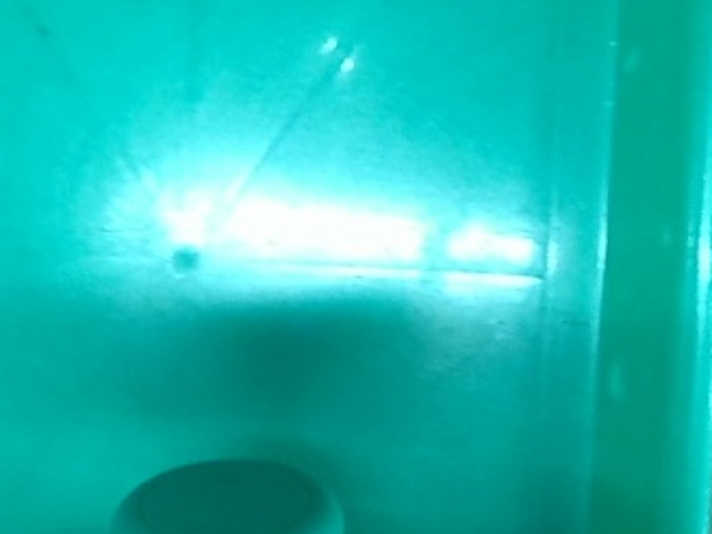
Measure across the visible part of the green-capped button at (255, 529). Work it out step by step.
Physical span ≈ 4.0 cm
Edge pixels: (113, 529), (341, 529)
Apparent span = 341 − 113 = 228 px
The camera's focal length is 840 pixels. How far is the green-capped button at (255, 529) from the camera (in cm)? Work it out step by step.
Depth = focal length × physical span / apparent span = 840 × 4.0 / 228 = 14.7 cm
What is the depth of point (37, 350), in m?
0.215
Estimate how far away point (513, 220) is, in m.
0.212
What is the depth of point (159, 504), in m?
0.153
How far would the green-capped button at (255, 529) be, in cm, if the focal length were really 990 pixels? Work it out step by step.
Depth = focal length × physical span / apparent span = 990 × 4.0 / 228 = 17.4 cm
